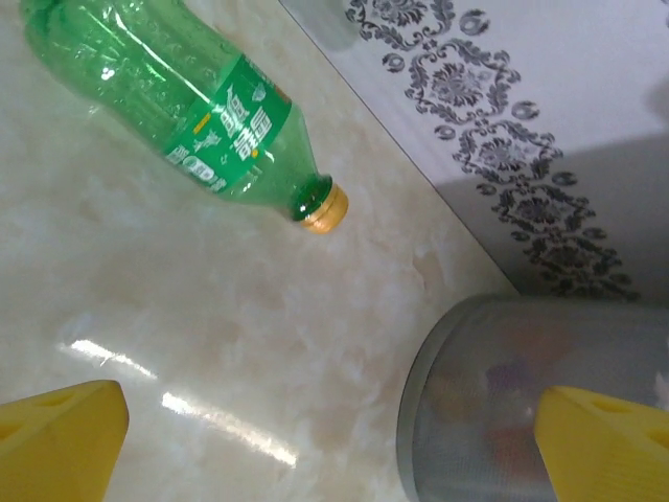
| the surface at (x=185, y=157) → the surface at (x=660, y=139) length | 0.234 m |
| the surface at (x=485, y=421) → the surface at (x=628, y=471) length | 0.218 m |
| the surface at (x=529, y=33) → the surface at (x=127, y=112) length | 0.188 m |
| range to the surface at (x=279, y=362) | 0.261 m |
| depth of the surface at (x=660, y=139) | 0.206 m |
